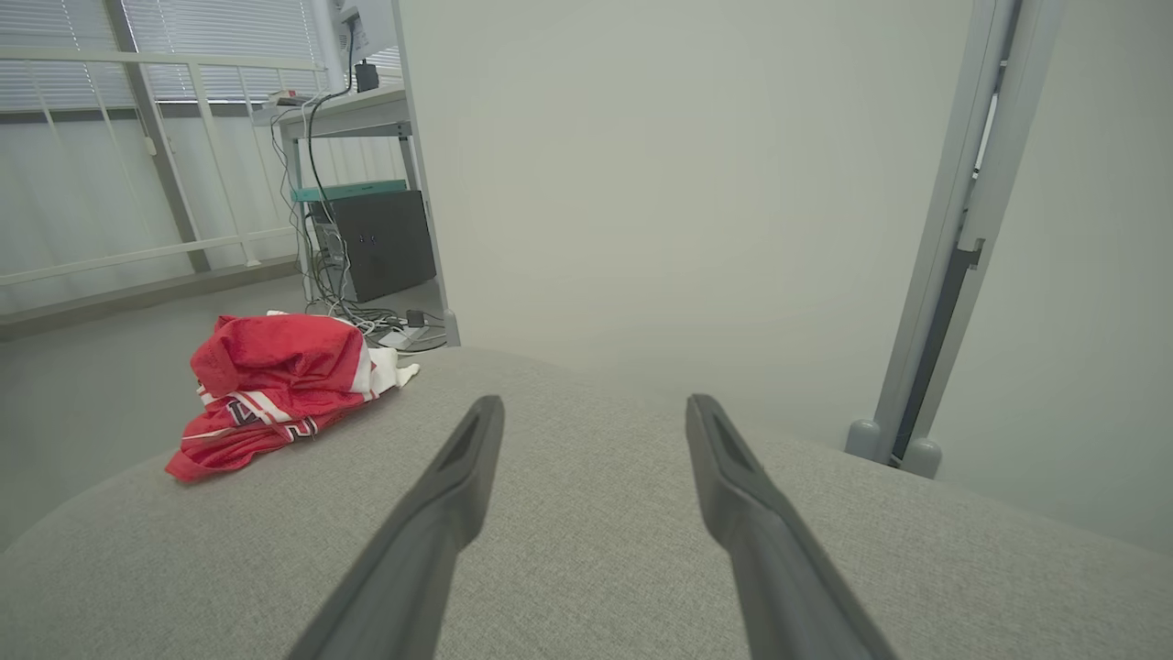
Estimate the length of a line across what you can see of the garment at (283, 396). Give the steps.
Actual size: about 11.5 cm
Opposite edges: (250, 317), (301, 439)
Apparent size = sqrt((301 - 250)^2 + (439 - 317)^2) = 132 px
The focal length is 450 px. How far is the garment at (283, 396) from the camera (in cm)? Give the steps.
Depth = focal length * actual size / apparent size = 450 * 11.5 / 132 = 39.2 cm
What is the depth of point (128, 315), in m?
2.189
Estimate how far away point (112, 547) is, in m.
0.309
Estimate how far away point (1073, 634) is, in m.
0.215
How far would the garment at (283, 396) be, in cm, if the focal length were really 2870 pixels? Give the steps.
Depth = focal length * actual size / apparent size = 2870 * 11.5 / 132 = 250.0 cm
